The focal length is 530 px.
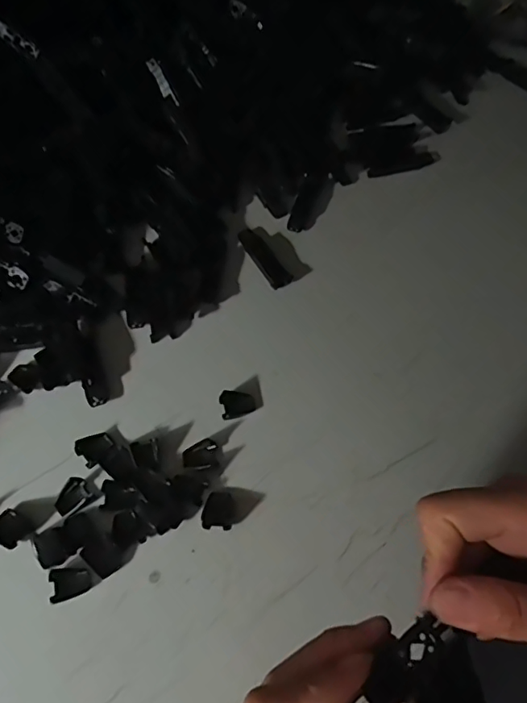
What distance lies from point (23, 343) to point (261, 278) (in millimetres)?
189

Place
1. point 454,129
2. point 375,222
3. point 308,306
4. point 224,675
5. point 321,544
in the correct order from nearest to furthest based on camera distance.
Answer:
point 224,675 → point 321,544 → point 308,306 → point 375,222 → point 454,129

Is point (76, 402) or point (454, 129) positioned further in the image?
point (454, 129)

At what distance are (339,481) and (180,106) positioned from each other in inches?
13.62

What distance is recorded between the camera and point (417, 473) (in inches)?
13.95

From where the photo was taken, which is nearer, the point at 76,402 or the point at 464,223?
the point at 76,402

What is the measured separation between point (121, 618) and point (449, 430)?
0.244 m

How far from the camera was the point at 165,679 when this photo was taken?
11.88 inches

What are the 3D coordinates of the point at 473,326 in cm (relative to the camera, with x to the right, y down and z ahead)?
(16.6, -2.0, 42.0)

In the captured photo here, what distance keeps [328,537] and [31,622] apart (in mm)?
183

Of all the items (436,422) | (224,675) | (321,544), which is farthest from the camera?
(436,422)

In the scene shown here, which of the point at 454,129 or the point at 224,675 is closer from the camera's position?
the point at 224,675

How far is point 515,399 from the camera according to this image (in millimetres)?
388

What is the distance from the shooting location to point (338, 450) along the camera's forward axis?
1.194ft

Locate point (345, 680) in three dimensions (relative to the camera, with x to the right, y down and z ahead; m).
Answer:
(0.029, 0.116, 0.188)

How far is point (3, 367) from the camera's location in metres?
0.393

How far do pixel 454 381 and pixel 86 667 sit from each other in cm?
30.2

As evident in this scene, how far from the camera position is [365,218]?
469 millimetres

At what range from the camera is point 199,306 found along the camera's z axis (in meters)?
0.419

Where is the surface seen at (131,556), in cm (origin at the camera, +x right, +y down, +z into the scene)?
(-8.2, 12.7, 32.9)

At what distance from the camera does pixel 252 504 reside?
1.138 feet

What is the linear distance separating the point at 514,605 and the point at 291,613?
15.9 cm

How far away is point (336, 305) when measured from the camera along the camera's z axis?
16.47 inches
